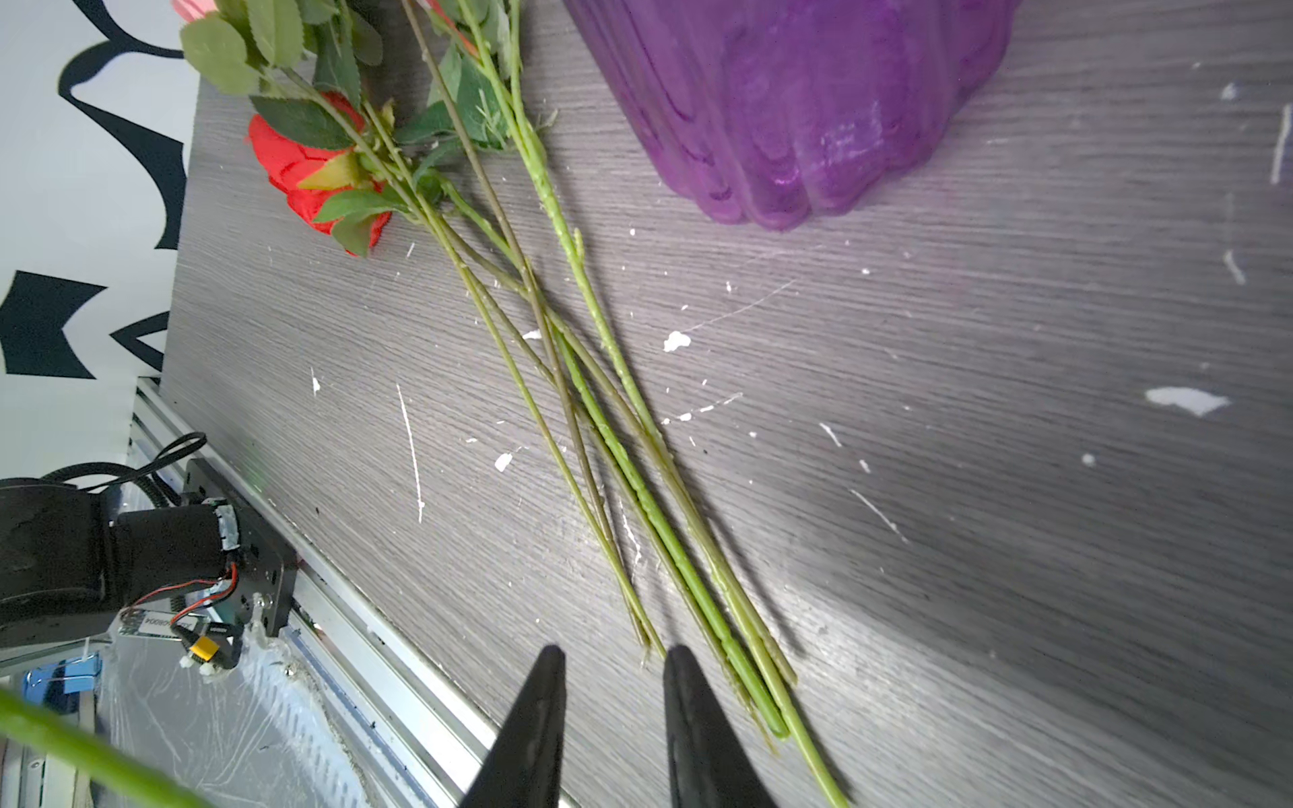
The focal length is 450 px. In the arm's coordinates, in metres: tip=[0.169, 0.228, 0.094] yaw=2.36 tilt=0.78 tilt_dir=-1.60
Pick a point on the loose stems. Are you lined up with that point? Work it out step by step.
Loose stems: pixel (615, 454)
Where the gripper would land if lowered straight down: (743, 569)
Error right in the image: about -0.051 m
Error up in the image: about 0.038 m
Image right, in the arm's axes = (cos(yaw), sin(yaw)) = (cos(2.36), sin(2.36)) = (-0.710, 0.704)
Image up, in the arm's axes = (-sin(yaw), cos(yaw)) = (-0.704, -0.710)
Move = error right * image right + error up * image up = -0.051 * (-0.710, 0.704) + 0.038 * (-0.704, -0.710) = (0.009, -0.063) m
New position = tip + move = (0.169, 0.228) + (0.009, -0.063) = (0.178, 0.165) m
Distance to move = sqrt(0.009^2 + (-0.063)^2) = 0.064 m
Lined up (within 0.02 m)? 0.064 >= 0.02, so no
